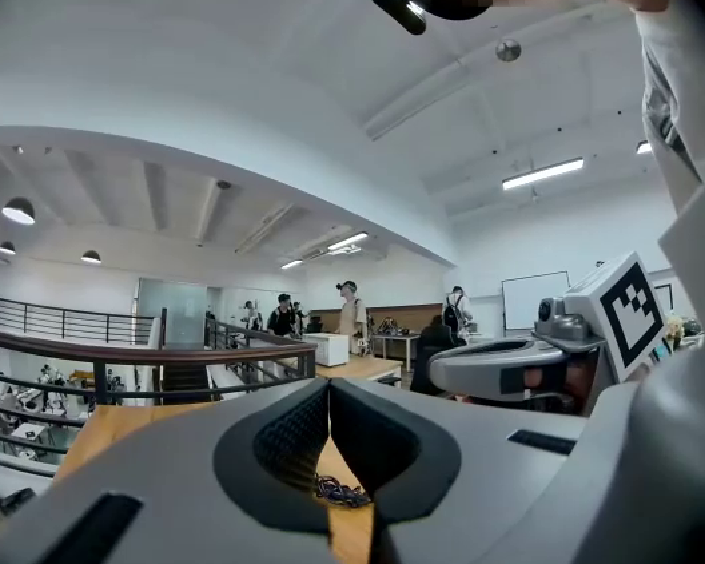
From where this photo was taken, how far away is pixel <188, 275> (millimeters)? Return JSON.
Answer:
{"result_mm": 4605}
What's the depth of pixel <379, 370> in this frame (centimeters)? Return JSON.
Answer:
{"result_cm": 162}
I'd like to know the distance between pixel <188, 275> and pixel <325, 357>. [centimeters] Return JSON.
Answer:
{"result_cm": 533}
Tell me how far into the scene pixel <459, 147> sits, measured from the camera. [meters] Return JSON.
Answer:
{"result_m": 2.45}
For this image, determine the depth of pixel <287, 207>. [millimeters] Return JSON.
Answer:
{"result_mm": 3696}
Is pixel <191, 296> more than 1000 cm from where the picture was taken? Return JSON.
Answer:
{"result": false}
